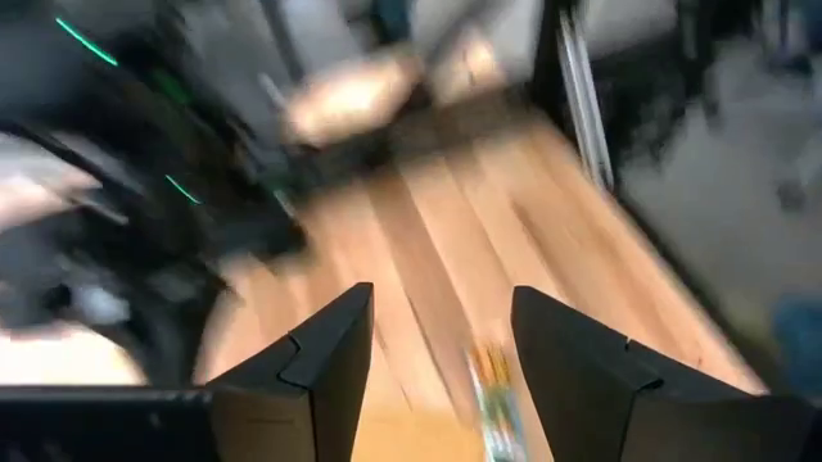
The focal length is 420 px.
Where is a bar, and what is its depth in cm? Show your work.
Location: (489, 384)
Edges: (479, 407), (515, 401)
Size in pixels = √((515 - 479)² + (407 - 401)²) = 36 px
Physical size ≈ 3.0 cm
Depth = focal length × physical size / size in pixels = 420 × 3.0 / 36 = 35.0 cm
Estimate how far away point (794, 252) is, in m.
1.224
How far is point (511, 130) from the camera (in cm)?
50.0
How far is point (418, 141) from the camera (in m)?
0.492
